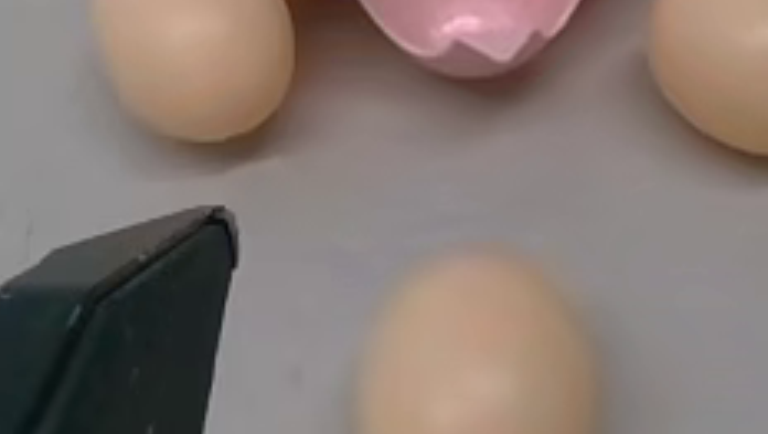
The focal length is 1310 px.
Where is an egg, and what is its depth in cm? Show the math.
Position in the image: (481, 379)
Edges: (355, 400), (597, 400)
Apparent size = 597 - 355 = 242 px
True size ≈ 3.8 cm
Depth = focal length * true size / apparent size = 1310 * 3.8 / 242 = 20.6 cm
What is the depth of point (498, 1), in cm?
28.3
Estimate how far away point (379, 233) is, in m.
0.250
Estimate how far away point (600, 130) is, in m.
0.270
